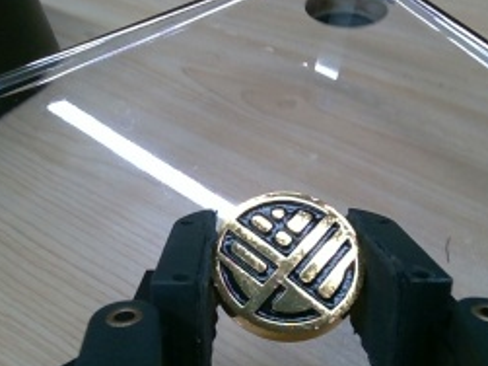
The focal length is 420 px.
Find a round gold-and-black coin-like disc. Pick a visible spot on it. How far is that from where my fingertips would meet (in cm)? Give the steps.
Where the fingertips would meet: pixel (277, 236), depth ≈ 11.2 cm
Round gold-and-black coin-like disc: pixel (286, 256), depth ≈ 8.6 cm
Ahead = object depth − fingertip depth = 8.6 − 11.2 = -2.6 cm
Right of the fingertips ≈ 0.0 cm
Down from the fingertips ≈ 0.2 cm
Straight-line distance = √(ahead² + right² + down²) = √((-2.6)² + 0.0² + 0.2²) = 2.6 cm
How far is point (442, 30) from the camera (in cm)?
23.7
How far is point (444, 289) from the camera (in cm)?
7.0
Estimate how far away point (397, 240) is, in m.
0.08
